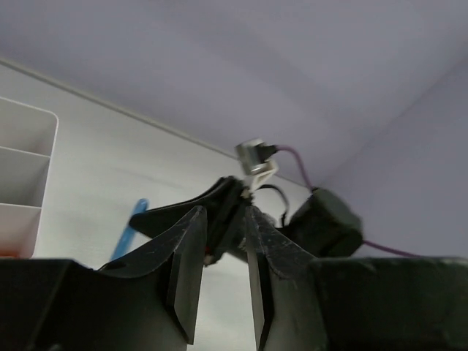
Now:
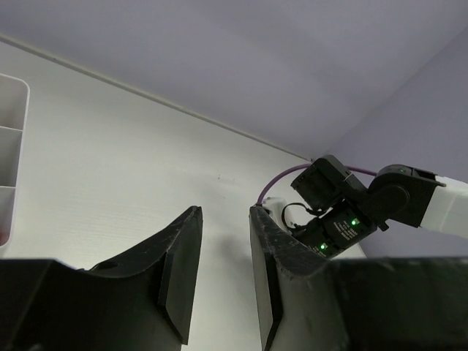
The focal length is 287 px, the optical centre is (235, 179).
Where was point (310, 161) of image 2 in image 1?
[308, 189]
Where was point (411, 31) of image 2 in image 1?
[400, 70]
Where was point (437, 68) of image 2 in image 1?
[426, 103]
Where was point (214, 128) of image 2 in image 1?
[216, 155]
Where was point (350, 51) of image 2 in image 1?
[344, 87]
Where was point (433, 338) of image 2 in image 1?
on the gripper
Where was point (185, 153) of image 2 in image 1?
[189, 179]
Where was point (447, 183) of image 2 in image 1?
moved
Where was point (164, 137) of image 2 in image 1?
[169, 164]
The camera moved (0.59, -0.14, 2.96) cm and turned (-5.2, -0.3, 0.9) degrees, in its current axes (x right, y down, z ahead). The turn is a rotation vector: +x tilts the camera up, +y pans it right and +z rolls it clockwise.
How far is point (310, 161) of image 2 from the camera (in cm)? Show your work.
In image 1: (308, 189)
Lens distortion: small
Corrected for the turn = (308, 189) rotated by (5.2, 0.3, -0.9) degrees = (310, 162)
Parallax in y = 162 - 161 = 1 px, too small to triangulate
Depth ≈ 98.6 cm
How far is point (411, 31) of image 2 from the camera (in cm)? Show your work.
In image 1: (400, 70)
Lens distortion: small
Corrected for the turn = (400, 70) rotated by (5.2, 0.3, -0.9) degrees = (407, 36)
Parallax in y = 36 - 31 = 5 px, too small to triangulate
Depth ≈ 73.5 cm
